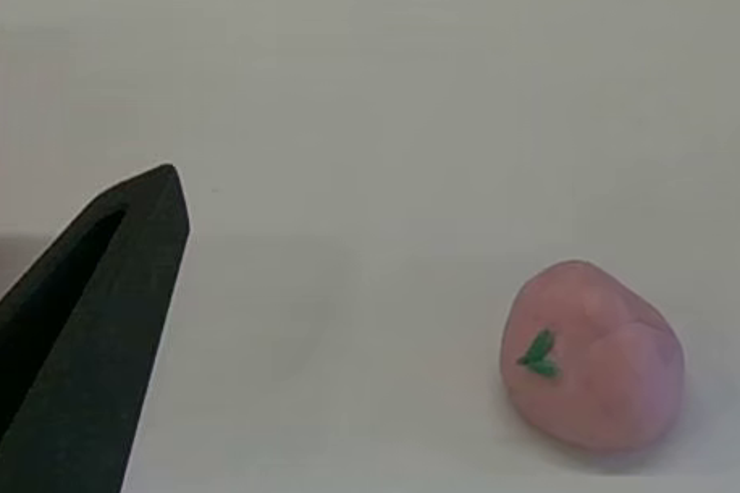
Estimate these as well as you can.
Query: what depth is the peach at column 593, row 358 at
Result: 33.2 cm
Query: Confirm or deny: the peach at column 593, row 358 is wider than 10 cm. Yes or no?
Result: no
